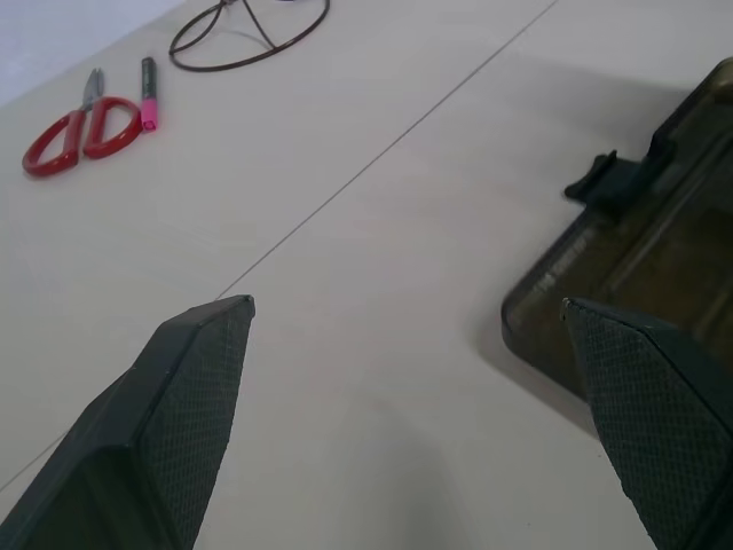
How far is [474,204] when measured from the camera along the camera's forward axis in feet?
0.711

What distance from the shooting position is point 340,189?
0.822ft

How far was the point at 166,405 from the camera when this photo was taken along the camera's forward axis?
0.205ft

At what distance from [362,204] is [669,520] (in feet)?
0.636

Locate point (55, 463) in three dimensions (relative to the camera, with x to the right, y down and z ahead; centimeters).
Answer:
(-3.9, 2.3, 5.6)

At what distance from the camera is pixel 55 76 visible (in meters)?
0.463

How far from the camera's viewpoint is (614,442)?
81 millimetres

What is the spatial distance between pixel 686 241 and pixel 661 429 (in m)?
0.140

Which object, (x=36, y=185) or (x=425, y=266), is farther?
(x=36, y=185)

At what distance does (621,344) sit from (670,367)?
0.013 metres

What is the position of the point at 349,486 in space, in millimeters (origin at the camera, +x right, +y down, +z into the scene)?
(-5, 69, 150)

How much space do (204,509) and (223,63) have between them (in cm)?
40.0

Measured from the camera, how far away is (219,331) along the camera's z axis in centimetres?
8.2

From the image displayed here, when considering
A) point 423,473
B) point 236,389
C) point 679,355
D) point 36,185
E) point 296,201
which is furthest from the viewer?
point 36,185

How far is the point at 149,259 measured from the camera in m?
0.252

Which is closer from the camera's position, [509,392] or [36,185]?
[509,392]

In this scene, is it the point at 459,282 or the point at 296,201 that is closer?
the point at 459,282

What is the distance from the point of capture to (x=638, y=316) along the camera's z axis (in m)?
0.083

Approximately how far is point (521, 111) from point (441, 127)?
0.045 meters

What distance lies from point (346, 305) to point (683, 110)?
0.609ft

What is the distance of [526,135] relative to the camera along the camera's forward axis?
23.9cm

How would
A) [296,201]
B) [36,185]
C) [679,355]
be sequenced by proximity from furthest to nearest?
1. [36,185]
2. [296,201]
3. [679,355]

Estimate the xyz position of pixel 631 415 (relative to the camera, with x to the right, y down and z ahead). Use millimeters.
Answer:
(45, 23, 77)
